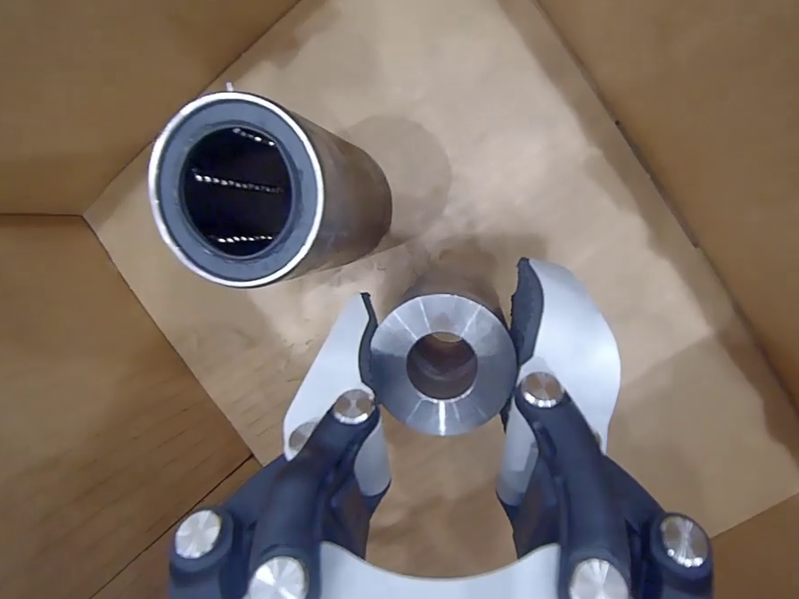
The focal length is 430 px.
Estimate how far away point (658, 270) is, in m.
0.17
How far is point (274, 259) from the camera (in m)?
0.11
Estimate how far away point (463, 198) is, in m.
0.17
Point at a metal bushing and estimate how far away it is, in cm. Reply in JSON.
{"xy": [256, 195], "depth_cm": 14.8}
